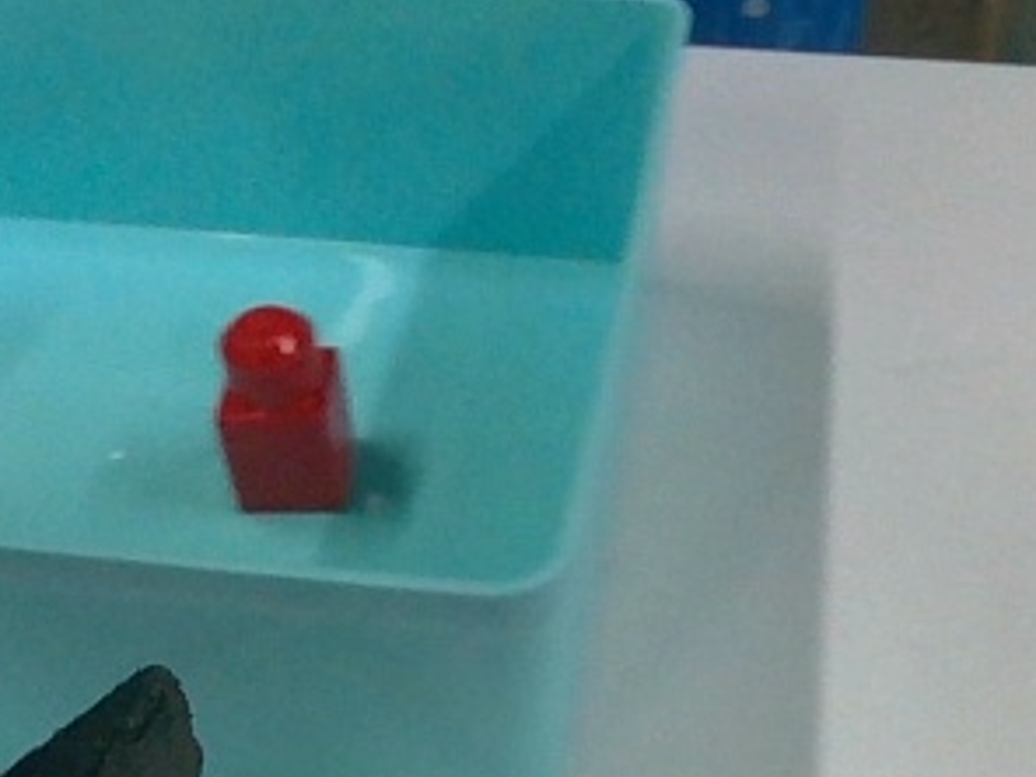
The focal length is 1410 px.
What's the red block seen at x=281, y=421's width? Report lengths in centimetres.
3.4 cm
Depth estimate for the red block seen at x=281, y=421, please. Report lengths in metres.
0.373 m
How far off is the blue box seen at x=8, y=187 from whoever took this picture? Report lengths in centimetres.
49.3 cm
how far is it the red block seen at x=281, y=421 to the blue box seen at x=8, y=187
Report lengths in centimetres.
19.2 cm
